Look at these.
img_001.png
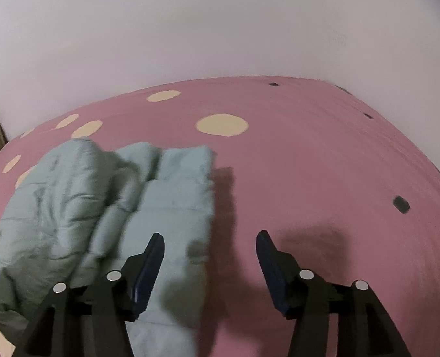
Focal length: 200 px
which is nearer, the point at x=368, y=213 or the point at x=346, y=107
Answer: The point at x=368, y=213
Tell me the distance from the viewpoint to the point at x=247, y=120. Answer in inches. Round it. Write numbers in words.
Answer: Sixteen inches
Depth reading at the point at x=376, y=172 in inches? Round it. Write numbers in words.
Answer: Eleven inches
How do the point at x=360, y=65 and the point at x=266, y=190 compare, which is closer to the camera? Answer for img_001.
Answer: The point at x=266, y=190
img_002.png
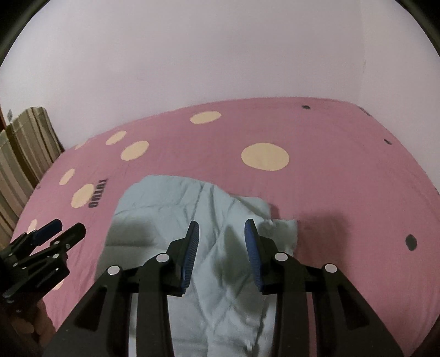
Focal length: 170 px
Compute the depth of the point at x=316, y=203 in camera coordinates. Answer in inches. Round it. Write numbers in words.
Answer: Ten inches
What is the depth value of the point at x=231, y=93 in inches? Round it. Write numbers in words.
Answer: Twenty-six inches
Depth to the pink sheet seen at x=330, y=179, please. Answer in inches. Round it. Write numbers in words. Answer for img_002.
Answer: Eleven inches
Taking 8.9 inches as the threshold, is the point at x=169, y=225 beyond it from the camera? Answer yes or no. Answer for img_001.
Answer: No
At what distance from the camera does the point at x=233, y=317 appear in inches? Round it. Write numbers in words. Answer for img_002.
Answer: Six inches
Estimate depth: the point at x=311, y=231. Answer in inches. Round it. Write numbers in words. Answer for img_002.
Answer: Nine inches
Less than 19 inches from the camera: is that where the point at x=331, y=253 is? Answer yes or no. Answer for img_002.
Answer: Yes
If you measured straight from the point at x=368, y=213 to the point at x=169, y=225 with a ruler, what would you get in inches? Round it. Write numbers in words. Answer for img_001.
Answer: Ten inches
